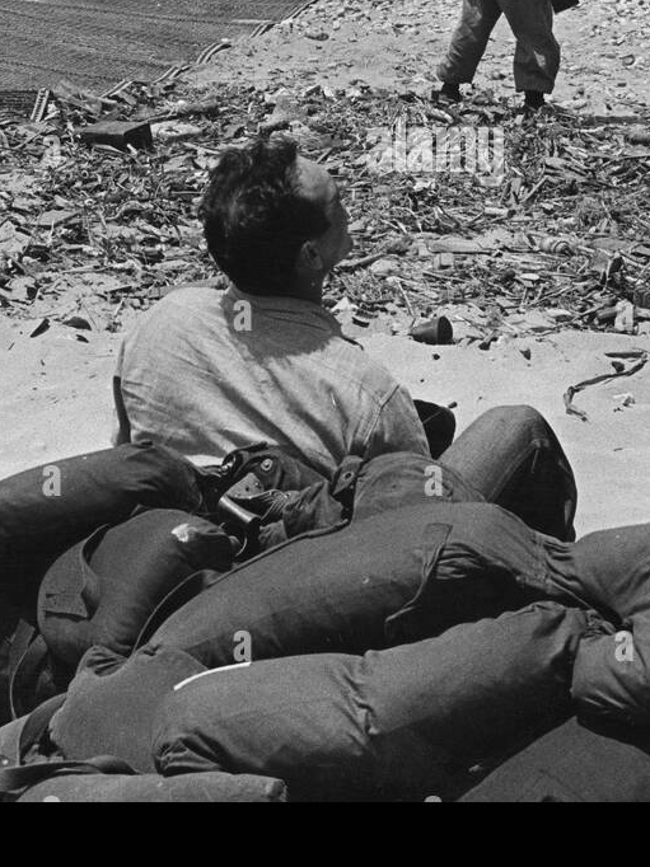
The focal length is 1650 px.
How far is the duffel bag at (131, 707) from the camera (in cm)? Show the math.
Edge pixels: (57, 752), (202, 663)
Actual size ≈ 25.1 cm
Apparent size = sqrt((202 - 57)^2 + (752 - 663)^2) = 170 px
Depth = focal length * actual size / apparent size = 1650 * 25.1 / 170 = 243.6 cm
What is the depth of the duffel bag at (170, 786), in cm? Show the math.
Edge pixels: (29, 788), (285, 786)
Actual size ≈ 34.3 cm
Apparent size = sqrt((285 - 29)^2 + (788 - 786)^2) = 256 px
Depth = focal length * actual size / apparent size = 1650 * 34.3 / 256 = 221.1 cm
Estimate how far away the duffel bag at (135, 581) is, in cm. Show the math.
Edge pixels: (50, 664), (220, 525)
Actual size ≈ 36.7 cm
Apparent size = sqrt((220 - 50)^2 + (664 - 525)^2) = 220 px
Depth = focal length * actual size / apparent size = 1650 * 36.7 / 220 = 275.3 cm
